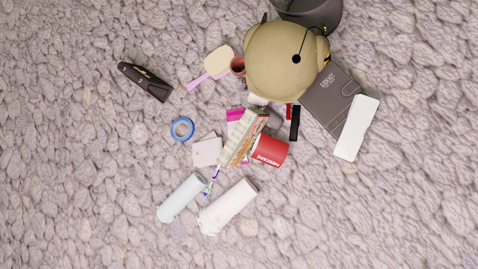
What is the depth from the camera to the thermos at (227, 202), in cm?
112.0
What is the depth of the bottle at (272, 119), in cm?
113.9
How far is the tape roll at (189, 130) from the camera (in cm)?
126.3
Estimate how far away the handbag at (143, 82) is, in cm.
125.6
